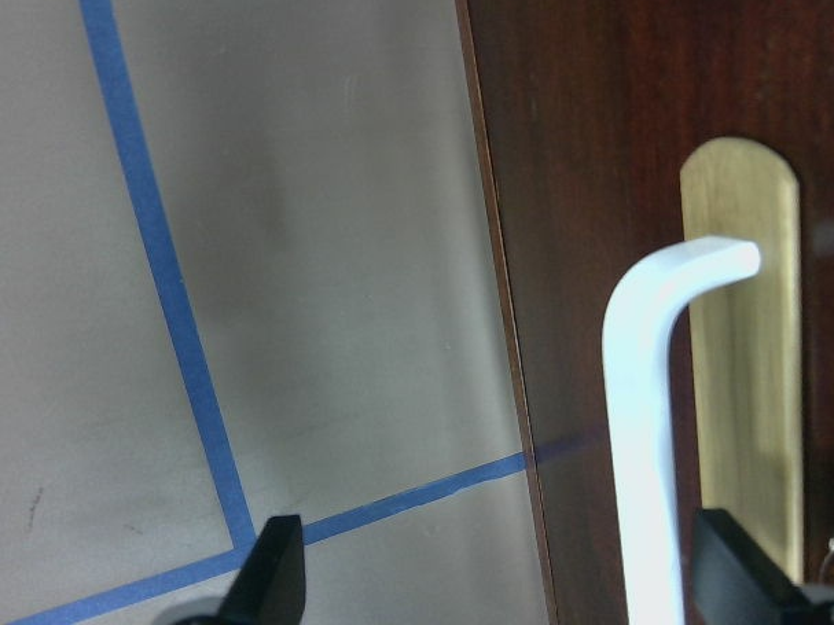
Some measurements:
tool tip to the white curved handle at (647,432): 51 millimetres.
